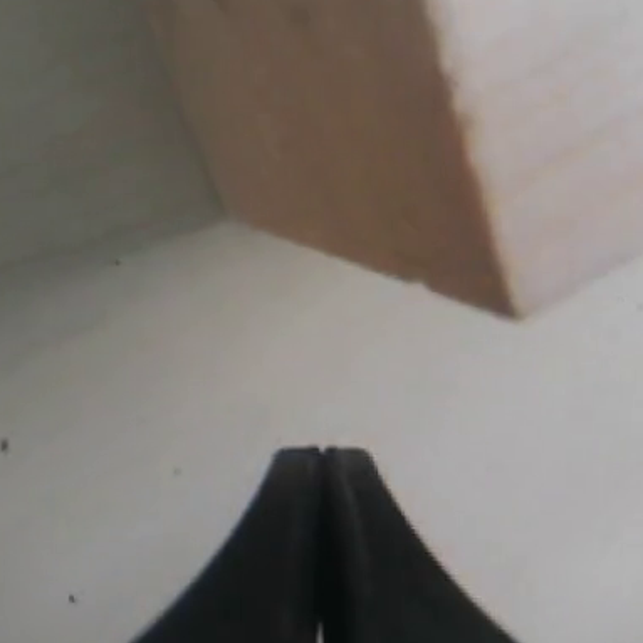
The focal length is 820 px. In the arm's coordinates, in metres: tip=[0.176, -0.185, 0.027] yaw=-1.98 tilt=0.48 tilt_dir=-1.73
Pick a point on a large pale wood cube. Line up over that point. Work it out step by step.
Large pale wood cube: pixel (475, 109)
Going straight down, the gripper lands at: (236, 417)
Gap right in the picture ≈ -0.010 m, ignoring height (the point only appears right of the landing spot because of the viewpoint)
Gap up in the picture ≈ 0.058 m
Picture right, in the arm's axes = (cos(yaw), sin(yaw)) = (cos(-1.98), sin(-1.98)) = (-0.398, -0.917)
Picture up, in the arm's axes = (-sin(yaw), cos(yaw)) = (0.917, -0.398)
Move = gap right * picture right + gap up * picture up = -0.010 * (-0.398, -0.917) + 0.058 * (0.917, -0.398) = (0.057, -0.014) m
New position = tip + move = (0.176, -0.185) + (0.057, -0.014) = (0.233, -0.199) m
Distance to move = sqrt(0.057^2 + (-0.014)^2) = 0.059 m
Lined up before the move (within 0.02 m)? 0.059 >= 0.02, so no
